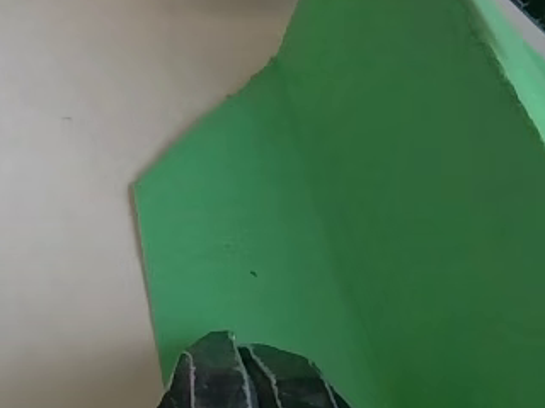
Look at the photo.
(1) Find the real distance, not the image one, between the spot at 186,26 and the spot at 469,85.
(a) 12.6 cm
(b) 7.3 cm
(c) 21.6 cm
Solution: (b) 7.3 cm
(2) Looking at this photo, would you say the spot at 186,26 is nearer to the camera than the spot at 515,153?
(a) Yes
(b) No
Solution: (b) No
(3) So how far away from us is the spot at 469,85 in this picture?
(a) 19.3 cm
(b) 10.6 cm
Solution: (b) 10.6 cm
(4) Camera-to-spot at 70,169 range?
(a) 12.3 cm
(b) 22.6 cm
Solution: (a) 12.3 cm
